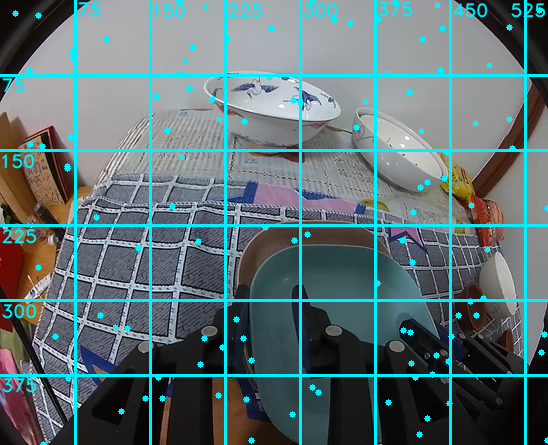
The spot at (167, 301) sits 136 millimeters from the camera.
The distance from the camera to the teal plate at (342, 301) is 154 millimeters.
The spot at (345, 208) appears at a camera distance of 225 millimeters.
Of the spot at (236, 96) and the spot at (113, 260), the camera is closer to the spot at (113, 260).
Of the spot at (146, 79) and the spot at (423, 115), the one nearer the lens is the spot at (146, 79).
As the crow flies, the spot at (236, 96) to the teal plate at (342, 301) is 313 millimeters.
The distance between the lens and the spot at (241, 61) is 253 millimeters.
